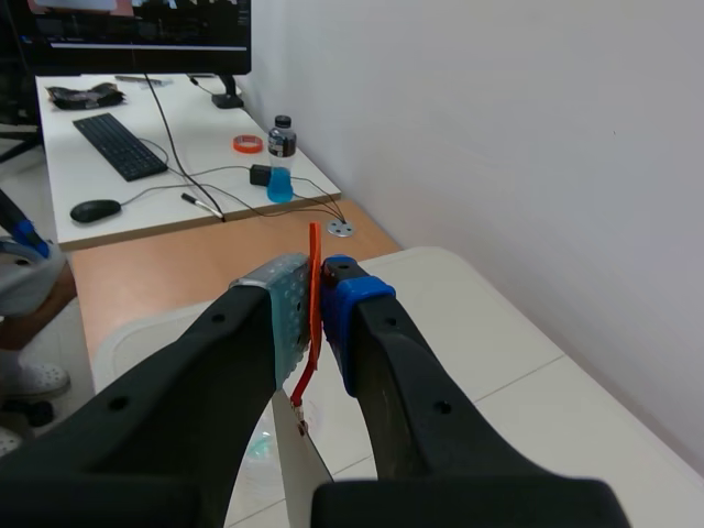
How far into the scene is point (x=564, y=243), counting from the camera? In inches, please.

About 27.0 inches.

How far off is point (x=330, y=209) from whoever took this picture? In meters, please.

About 1.184 meters.

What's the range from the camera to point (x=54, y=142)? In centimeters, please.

About 123.0 centimeters.

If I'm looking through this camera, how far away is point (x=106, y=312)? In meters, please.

About 0.800 meters.

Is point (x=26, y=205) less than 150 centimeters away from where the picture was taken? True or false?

False.

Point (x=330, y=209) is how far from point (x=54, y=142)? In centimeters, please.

About 83.1 centimeters.

